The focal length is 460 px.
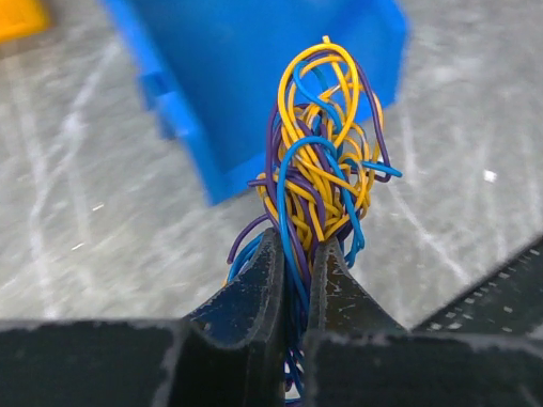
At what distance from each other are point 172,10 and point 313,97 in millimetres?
254

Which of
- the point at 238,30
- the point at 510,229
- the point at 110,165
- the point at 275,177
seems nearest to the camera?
the point at 275,177

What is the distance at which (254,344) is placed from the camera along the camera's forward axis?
6.6 cm

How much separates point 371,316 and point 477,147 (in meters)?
0.37

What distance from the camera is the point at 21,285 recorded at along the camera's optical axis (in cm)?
32.5

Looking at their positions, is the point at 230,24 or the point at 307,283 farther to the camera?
the point at 230,24

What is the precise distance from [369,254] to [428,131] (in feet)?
0.40

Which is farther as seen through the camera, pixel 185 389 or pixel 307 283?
pixel 307 283

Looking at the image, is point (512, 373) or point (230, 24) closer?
point (512, 373)

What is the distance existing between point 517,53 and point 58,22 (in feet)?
1.29

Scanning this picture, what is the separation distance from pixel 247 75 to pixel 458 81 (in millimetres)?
192

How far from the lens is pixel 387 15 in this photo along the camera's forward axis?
26.8 centimetres

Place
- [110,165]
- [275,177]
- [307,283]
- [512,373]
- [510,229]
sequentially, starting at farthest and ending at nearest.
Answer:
[510,229]
[110,165]
[275,177]
[307,283]
[512,373]

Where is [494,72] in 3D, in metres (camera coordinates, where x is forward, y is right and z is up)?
(0.408, 0.210, 0.124)

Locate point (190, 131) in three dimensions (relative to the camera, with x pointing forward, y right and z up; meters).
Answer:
(0.240, -0.040, 0.037)

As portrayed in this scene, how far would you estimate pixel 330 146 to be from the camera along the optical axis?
0.14 metres

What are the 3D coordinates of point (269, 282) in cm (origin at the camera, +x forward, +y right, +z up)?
(10.1, 0.0, -1.7)

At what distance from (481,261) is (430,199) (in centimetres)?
7.4

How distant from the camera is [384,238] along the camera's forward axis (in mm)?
376

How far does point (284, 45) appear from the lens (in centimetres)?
36.9

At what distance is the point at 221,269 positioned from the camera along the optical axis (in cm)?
35.0

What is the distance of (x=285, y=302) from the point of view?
8.9cm

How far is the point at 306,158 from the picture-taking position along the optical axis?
0.14 m
